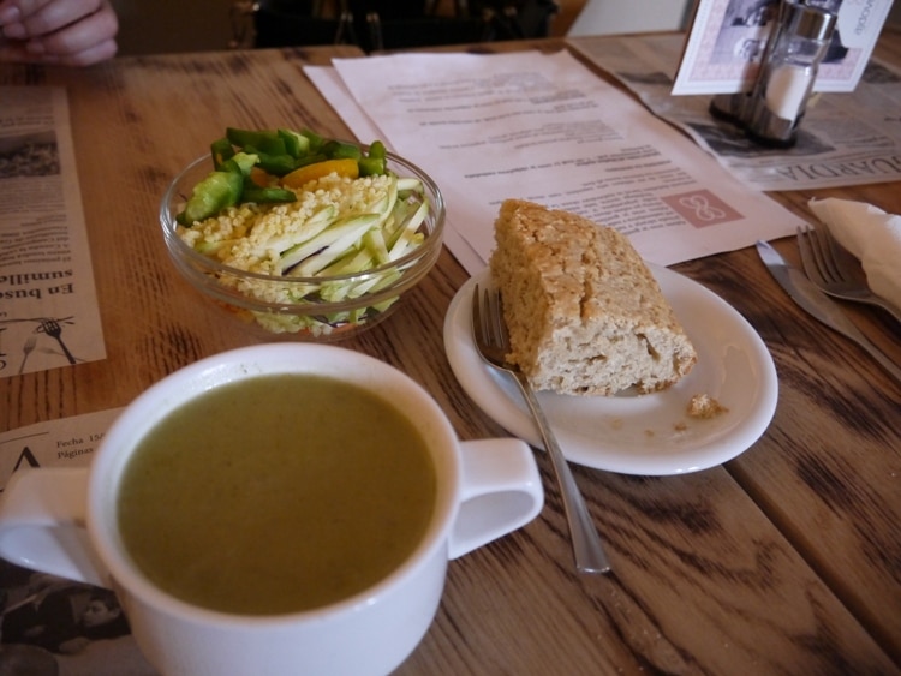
How far back is the orange pepper piece near (321, 172) relative to the silver fork near (568, 486), as seen by the camera? Answer in cm. Roughly is fine. Reply in plain English. Close to 10 cm.
what is distance of the white plate to the camera
Answer in cm. Roughly is fine. Reply in plain English. Maybe 51 cm.
dist the orange pepper piece near (321, 172) to the point at (60, 37)? Answer in cm. Roughly is fine. Reply in plain English. 33 cm or so.
Quick one: depth of the point at (23, 84)? Answer in cm. Roughly is fine. Reply in plain English. 77 cm or so.
